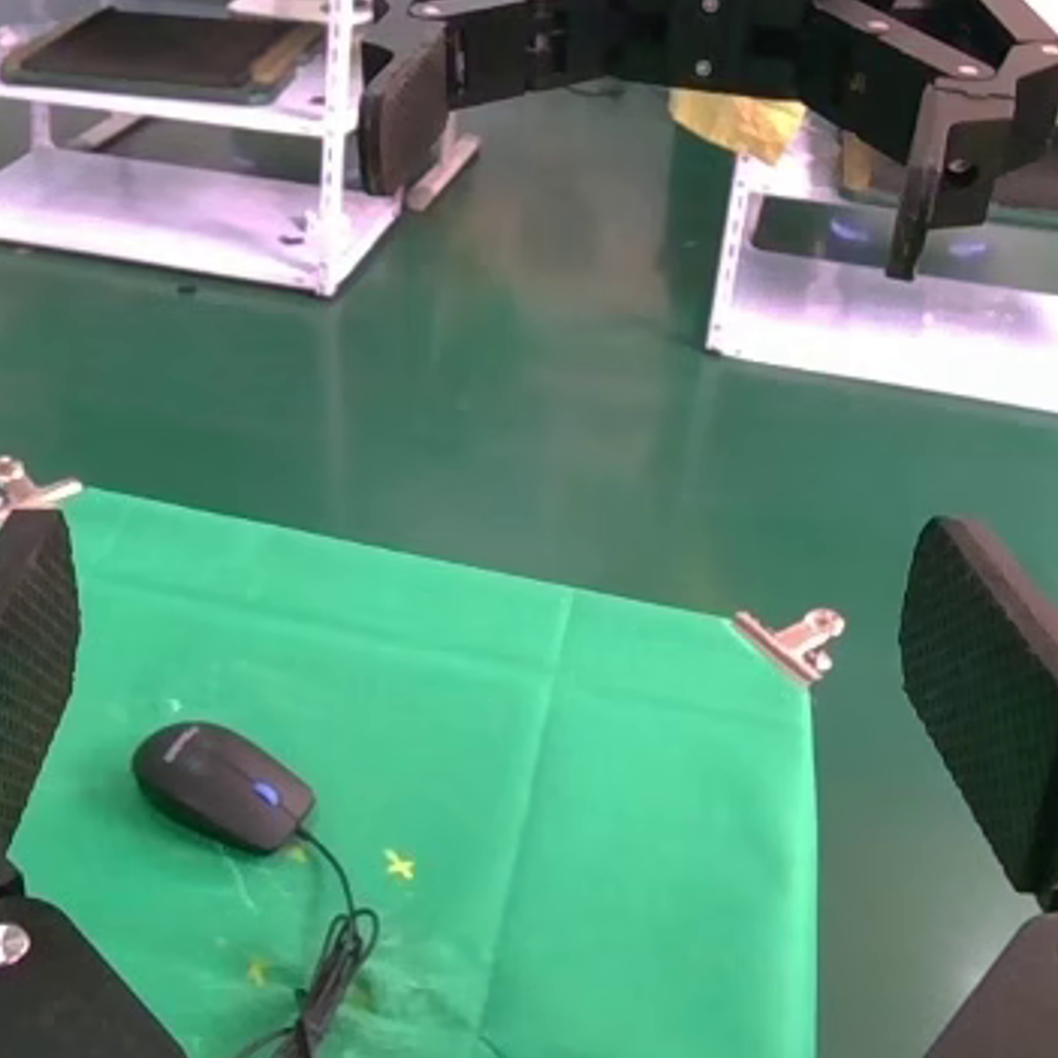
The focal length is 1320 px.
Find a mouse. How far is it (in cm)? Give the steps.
Position in the image: (215, 782)
Edges: (142, 745), (301, 825)
Apparent size = √((301 - 142)² + (825 - 745)²) = 178 px
True size ≈ 9.5 cm
Distance = focal length × true size / apparent size = 1320 × 9.5 / 178 = 70.4 cm
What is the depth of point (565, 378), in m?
2.444
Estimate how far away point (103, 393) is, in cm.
233.5
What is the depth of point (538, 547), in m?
2.031
